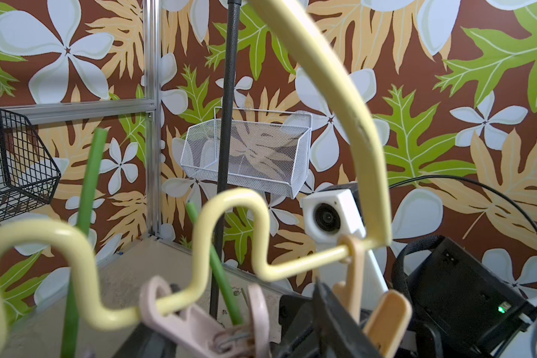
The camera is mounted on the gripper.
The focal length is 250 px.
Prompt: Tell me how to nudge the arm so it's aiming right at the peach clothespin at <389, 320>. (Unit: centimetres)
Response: 6.1 cm right and 2.3 cm down

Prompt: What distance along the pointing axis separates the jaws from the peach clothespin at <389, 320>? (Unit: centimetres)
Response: 0.6 cm

